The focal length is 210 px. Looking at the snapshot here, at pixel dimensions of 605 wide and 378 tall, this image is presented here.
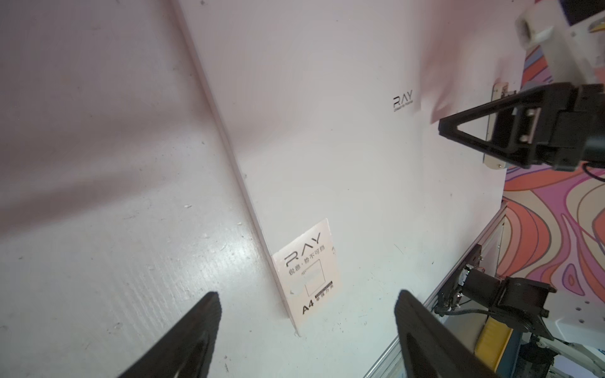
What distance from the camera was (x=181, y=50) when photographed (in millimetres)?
118

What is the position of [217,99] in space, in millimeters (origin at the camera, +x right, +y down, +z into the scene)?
(-54, -51, 133)

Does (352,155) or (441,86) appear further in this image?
(441,86)

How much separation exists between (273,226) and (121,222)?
96mm

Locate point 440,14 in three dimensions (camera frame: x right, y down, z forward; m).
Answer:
(0.160, -0.189, 0.249)

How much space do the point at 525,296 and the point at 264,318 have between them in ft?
1.59

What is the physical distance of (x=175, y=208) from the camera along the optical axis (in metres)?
0.13

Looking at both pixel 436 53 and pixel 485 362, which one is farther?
pixel 485 362

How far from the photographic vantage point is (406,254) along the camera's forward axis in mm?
330

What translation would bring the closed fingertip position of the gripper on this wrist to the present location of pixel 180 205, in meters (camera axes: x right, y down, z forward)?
(-0.078, -0.039, 0.041)

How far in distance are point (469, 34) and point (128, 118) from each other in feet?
1.35

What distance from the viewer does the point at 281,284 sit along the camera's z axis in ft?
0.62

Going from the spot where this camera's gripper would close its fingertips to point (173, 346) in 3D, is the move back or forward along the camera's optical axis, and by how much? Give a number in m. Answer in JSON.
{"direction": "back", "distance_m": 0.030}

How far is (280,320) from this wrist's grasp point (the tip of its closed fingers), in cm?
13.4

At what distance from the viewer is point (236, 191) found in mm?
153

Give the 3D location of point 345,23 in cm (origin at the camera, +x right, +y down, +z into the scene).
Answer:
(3.5, -12.6, 17.6)

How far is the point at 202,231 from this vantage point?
0.15 meters

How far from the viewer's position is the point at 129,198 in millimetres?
120

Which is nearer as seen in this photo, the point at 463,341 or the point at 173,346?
the point at 173,346

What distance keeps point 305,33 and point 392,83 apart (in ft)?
0.38

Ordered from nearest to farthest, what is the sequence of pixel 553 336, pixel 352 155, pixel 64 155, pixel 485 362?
pixel 64 155
pixel 352 155
pixel 553 336
pixel 485 362

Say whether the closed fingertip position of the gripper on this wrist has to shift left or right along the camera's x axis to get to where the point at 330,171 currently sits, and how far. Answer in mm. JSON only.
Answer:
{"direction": "right", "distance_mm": 25}

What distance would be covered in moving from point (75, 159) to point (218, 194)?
7.1 cm

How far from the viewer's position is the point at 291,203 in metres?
0.18

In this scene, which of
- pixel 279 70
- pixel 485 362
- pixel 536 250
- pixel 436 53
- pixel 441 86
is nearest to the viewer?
pixel 279 70

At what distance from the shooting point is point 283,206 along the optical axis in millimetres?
176

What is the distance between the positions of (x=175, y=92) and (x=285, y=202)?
102 millimetres
